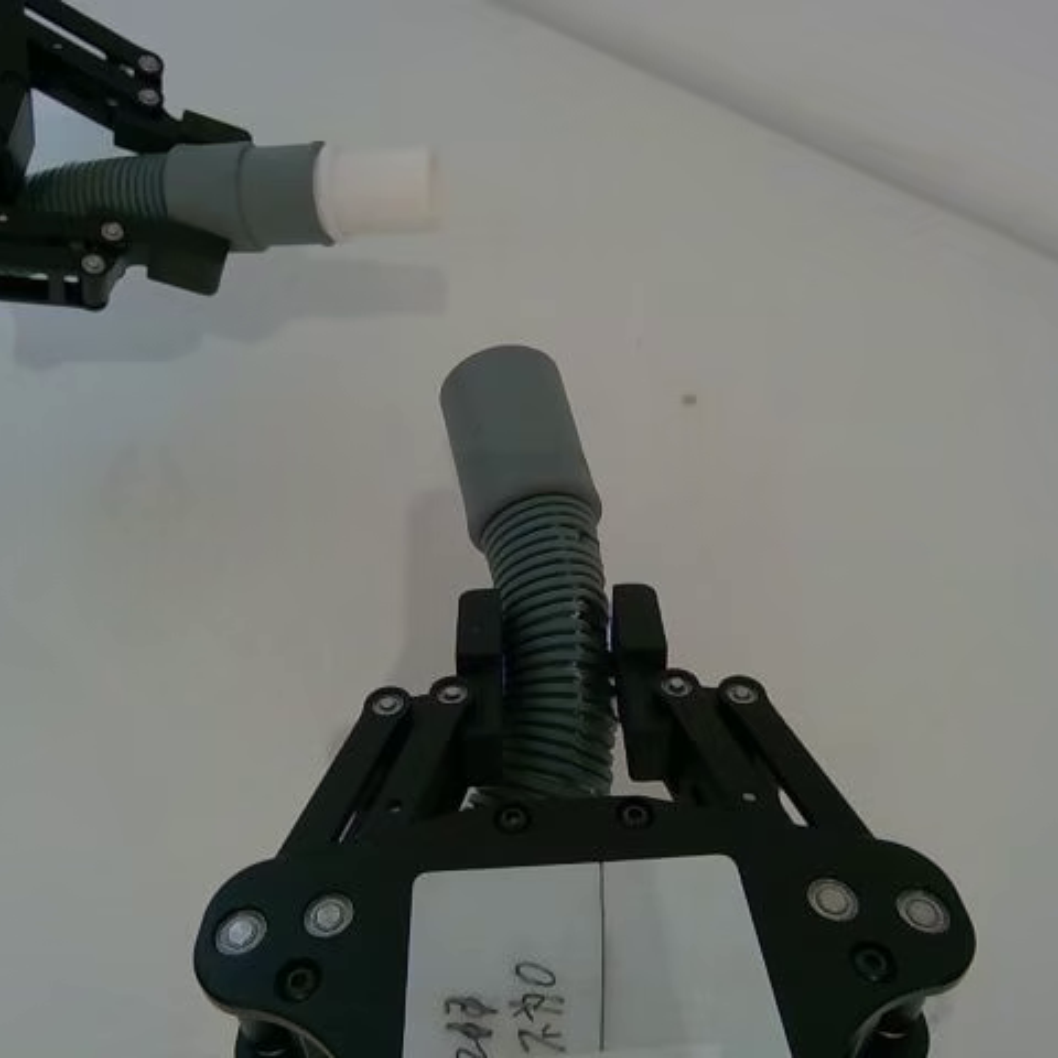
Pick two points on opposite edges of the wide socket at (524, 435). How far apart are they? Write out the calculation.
Actual size ≈ 2.8 cm
Endpoints: (452, 455), (573, 422)
Apparent size = √((573 - 452)² + (455 - 422)²) = 125 px
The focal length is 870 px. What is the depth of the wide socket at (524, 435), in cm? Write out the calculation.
Depth = focal length × actual size / apparent size = 870 × 2.8 / 125 = 19.5 cm
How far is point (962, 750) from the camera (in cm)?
22.4
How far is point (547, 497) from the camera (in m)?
0.18
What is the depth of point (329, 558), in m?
0.26
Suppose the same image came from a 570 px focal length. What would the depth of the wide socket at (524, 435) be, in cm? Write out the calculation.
Depth = focal length × actual size / apparent size = 570 × 2.8 / 125 = 12.8 cm
